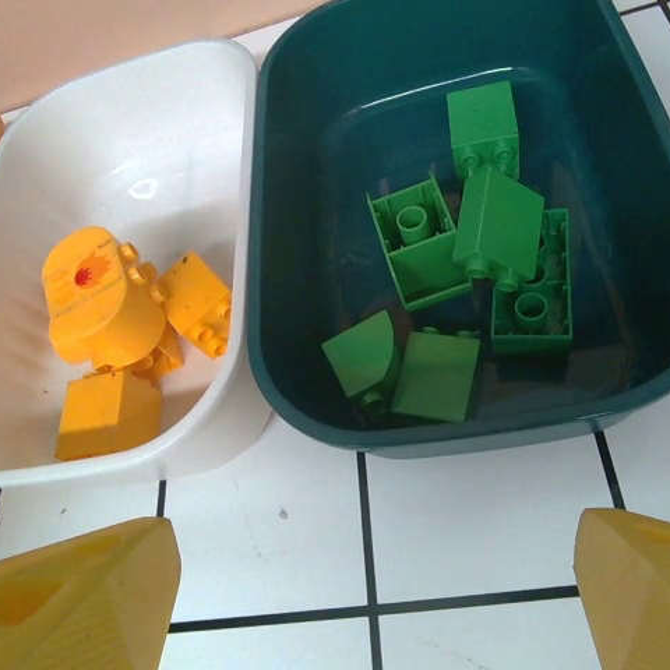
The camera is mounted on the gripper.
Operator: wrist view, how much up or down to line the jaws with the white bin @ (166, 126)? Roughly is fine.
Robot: Estimate: 39 mm up.
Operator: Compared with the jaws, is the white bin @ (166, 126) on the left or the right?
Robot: Left!
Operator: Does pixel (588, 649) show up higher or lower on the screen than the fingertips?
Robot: In the picture, pixel (588, 649) appears lower than the fingertips.
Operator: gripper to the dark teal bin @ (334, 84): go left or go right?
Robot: Confirmed: left.
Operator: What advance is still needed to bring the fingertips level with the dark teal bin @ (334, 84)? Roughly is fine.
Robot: Estimated 279 mm.
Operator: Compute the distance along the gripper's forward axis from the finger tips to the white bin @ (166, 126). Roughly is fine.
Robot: That'd be 305 mm.
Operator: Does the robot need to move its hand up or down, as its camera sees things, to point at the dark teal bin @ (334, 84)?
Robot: The gripper should go up.
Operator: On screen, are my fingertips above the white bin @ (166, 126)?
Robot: No.
